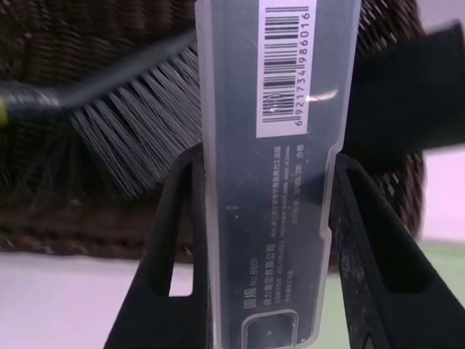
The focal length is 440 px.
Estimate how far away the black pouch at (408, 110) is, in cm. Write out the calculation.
Real size ~ 6.0 cm
Edge pixels: (392, 48), (419, 149)
Apparent size = sqrt((419 - 392)**2 + (149 - 48)**2) = 105 px
Distance = focal length * real size / apparent size = 440 * 6.0 / 105 = 25.1 cm
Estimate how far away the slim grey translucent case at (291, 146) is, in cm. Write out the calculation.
Real size ~ 4.1 cm
Edge pixels: (204, 146), (341, 146)
Apparent size = 341 - 204 = 137 px
Distance = focal length * real size / apparent size = 440 * 4.1 / 137 = 13.2 cm
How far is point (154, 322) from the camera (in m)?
0.086
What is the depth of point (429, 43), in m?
0.234
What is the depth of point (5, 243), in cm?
21.4
